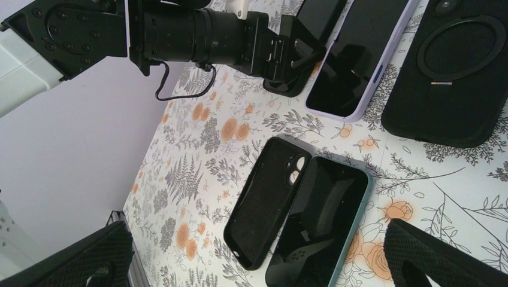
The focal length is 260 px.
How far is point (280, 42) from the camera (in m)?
0.265
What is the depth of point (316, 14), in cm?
34.1
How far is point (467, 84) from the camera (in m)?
0.187
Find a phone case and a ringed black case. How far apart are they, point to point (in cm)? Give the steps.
Phone case: pixel (269, 191), depth ≈ 31.0 cm
Ringed black case: pixel (445, 104), depth ≈ 19.4 cm
Difference in the image plane ≈ 15.4 cm
Depth difference = 31.0 - 19.4 = 11.6 cm
Distance = √(difference in the image plane² + depth difference²) = √(15.4² + 11.6²) = 19.3 cm
